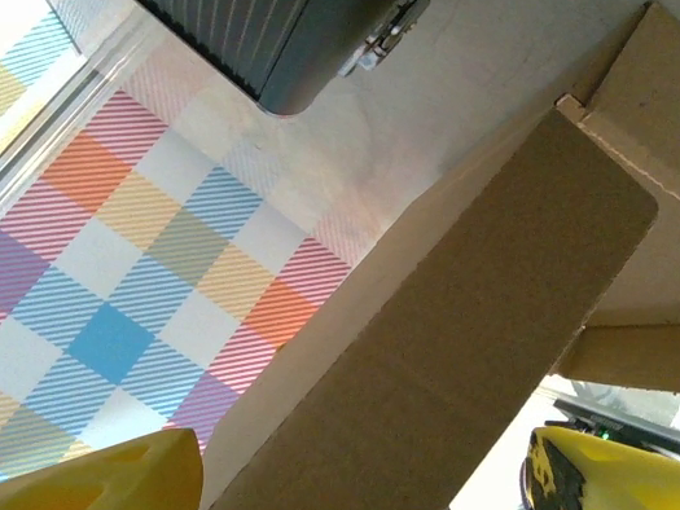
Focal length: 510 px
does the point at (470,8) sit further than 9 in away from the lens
No.
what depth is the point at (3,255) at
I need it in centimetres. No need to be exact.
Around 71 cm.
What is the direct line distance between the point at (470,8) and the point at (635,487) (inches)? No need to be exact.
Around 6 in.
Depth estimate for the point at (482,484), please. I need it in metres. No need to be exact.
Around 0.85 m.
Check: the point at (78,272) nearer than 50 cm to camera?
No.
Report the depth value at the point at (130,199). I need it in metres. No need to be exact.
Around 0.75 m.
